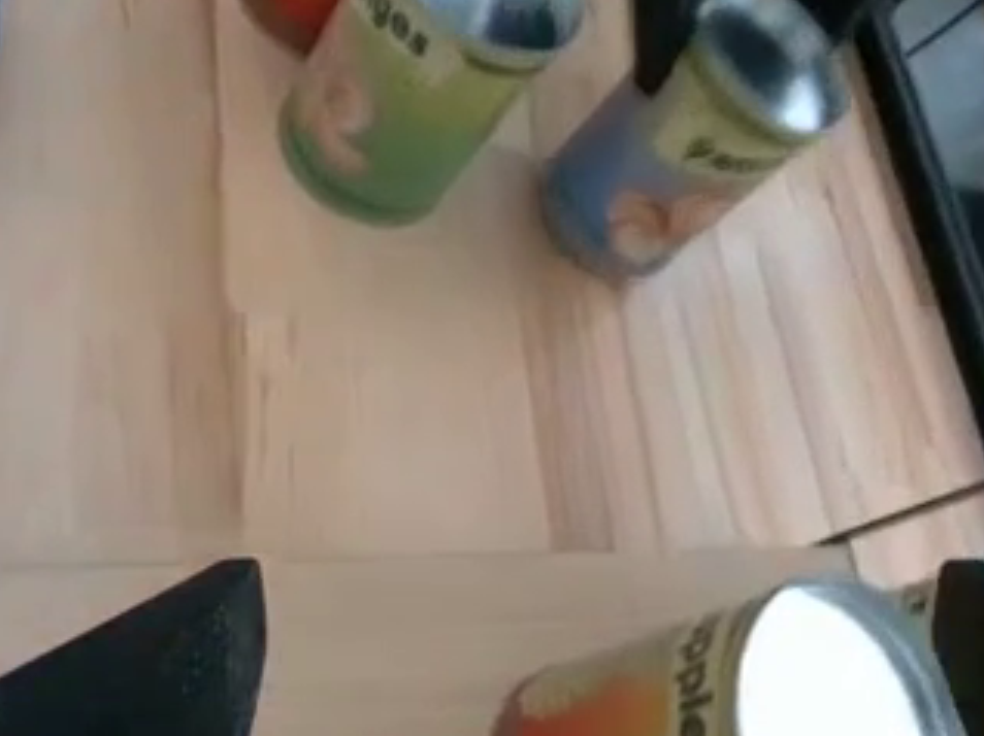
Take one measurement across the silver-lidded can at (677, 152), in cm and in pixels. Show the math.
Real size: about 12.6 cm
Edges: (571, 255), (813, 21)
Apparent size = sqrt((813 - 571)^2 + (255 - 21)^2) = 337 px
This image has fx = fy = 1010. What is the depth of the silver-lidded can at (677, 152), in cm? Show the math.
Distance from the camera = focal length * real size / apparent size = 1010 * 12.6 / 337 = 37.8 cm
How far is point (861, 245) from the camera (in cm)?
52.8
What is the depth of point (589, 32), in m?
0.477
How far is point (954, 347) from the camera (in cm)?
53.6
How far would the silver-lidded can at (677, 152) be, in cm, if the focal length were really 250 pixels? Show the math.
Distance from the camera = focal length * real size / apparent size = 250 * 12.6 / 337 = 9.3 cm
